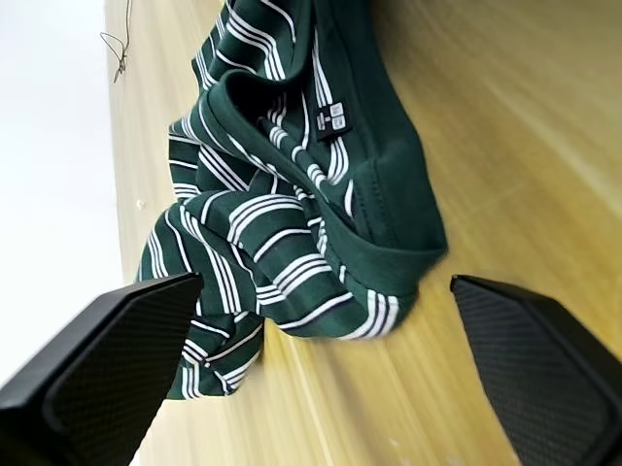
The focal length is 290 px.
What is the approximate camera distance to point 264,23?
0.17 meters

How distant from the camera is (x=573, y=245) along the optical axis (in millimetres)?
81

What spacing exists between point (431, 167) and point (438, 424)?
9.6cm

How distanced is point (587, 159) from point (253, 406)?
21.6 centimetres

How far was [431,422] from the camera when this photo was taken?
0.11 meters

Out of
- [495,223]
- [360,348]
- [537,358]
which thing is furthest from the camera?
[360,348]

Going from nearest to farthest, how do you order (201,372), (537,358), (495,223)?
(537,358) → (495,223) → (201,372)

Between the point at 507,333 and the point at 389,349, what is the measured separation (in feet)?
0.20

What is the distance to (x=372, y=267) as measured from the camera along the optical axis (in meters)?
0.11

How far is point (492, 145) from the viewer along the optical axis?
98 mm

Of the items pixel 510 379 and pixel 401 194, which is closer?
pixel 510 379

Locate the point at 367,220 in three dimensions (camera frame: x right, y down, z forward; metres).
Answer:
(0.021, -0.012, 0.114)

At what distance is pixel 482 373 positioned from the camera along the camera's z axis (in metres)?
0.08

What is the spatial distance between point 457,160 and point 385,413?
0.344ft

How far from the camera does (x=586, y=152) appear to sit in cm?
7.8

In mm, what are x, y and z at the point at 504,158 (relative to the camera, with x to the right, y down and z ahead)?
(61, -30, 95)

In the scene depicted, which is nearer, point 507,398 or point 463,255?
point 507,398

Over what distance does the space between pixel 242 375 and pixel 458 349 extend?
0.14 metres

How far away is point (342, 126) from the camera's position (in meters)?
0.13

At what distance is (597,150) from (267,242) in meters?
0.12

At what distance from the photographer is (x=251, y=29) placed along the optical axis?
0.556 ft

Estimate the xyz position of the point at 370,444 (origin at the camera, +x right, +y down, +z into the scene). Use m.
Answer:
(0.024, 0.085, 0.129)

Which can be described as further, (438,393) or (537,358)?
(438,393)
